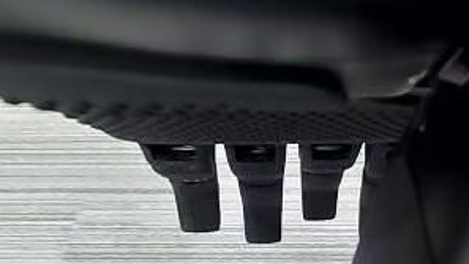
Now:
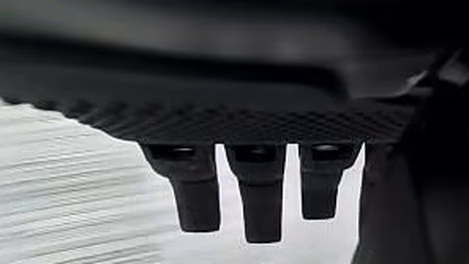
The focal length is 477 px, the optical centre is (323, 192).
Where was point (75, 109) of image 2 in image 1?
on the gripper
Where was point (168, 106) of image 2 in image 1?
on the gripper
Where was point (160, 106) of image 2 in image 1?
on the gripper
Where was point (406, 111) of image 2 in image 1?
on the gripper
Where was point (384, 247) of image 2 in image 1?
on the gripper
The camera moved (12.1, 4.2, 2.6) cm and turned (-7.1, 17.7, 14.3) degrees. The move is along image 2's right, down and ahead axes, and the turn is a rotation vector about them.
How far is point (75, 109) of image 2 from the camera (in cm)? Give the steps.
Same point in image 1: it moves with the camera, so can't triangulate
Estimated depth ≈ 7.7 cm
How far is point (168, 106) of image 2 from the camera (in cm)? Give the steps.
Same point in image 1: it moves with the camera, so can't triangulate
Estimated depth ≈ 7.7 cm
